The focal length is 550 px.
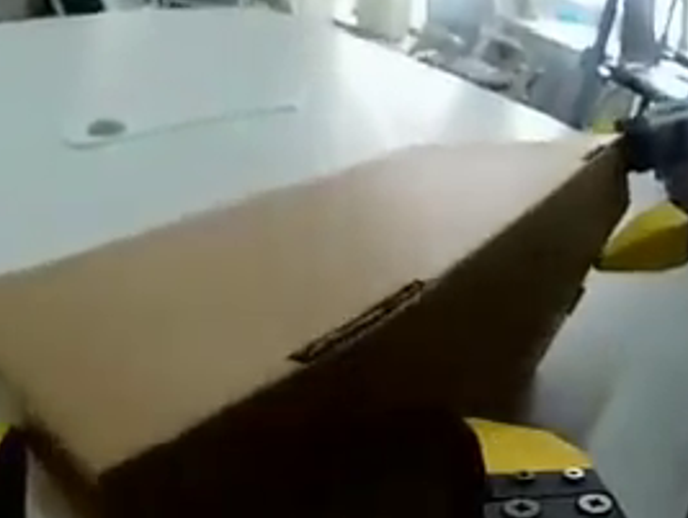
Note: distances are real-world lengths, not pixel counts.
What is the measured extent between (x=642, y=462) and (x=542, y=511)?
0.28 meters

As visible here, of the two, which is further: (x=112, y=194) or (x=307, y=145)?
(x=307, y=145)

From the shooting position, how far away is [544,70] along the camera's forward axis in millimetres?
2334

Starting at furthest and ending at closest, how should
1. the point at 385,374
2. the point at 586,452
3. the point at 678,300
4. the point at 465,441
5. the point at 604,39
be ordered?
1. the point at 604,39
2. the point at 678,300
3. the point at 586,452
4. the point at 385,374
5. the point at 465,441

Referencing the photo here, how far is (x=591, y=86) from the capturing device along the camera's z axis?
107.4 centimetres

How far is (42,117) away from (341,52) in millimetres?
611

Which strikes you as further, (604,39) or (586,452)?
(604,39)

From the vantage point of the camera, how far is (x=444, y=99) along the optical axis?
842 millimetres

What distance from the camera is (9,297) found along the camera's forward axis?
0.12 m

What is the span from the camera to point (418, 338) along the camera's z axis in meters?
0.14

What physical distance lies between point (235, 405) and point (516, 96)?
8.951ft

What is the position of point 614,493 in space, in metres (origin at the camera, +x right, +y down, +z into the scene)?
(0.163, 0.139, 0.270)

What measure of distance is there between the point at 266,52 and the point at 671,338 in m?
0.76

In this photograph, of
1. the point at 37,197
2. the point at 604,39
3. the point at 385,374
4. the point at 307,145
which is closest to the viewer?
the point at 385,374

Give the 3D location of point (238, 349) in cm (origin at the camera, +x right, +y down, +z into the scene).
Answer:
(-2.1, 1.9, 10.8)

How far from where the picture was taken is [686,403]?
1.117 ft

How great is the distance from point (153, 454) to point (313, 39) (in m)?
1.06

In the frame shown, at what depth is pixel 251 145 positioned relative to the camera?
546 mm

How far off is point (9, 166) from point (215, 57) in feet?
1.51

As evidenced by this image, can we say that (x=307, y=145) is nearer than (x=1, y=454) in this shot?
No

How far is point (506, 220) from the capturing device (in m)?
0.17

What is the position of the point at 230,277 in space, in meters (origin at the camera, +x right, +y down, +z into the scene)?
(-0.028, 0.005, 0.131)

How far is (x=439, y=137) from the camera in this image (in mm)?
678
